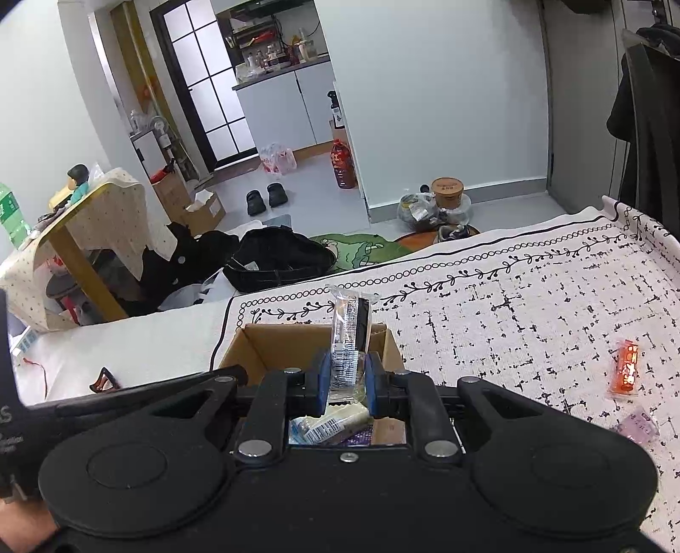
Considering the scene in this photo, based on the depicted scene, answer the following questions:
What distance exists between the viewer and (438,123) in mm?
1141

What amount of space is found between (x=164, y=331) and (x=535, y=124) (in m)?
1.498

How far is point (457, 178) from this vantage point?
4.234 feet

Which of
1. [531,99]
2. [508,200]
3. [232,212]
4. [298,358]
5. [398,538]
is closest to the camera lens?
[398,538]

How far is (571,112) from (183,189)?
6.867 feet

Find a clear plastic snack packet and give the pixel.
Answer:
(349,336)

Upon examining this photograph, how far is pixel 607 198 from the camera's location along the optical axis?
1.306 feet

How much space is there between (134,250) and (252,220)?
2.718 feet

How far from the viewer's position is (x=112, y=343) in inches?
19.16

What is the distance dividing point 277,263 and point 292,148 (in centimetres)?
160.7

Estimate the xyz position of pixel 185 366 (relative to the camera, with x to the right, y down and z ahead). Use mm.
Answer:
(-239, 126, 407)

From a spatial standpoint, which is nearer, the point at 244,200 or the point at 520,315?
the point at 520,315

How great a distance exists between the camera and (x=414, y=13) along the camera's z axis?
840 mm

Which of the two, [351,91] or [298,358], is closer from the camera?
[298,358]

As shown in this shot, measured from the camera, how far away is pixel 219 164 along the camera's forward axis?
2.823 meters

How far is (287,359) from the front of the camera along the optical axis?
314mm

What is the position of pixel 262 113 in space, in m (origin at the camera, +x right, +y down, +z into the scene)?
(-0.657, -1.255, 2.102)

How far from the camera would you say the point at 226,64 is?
2.176 meters
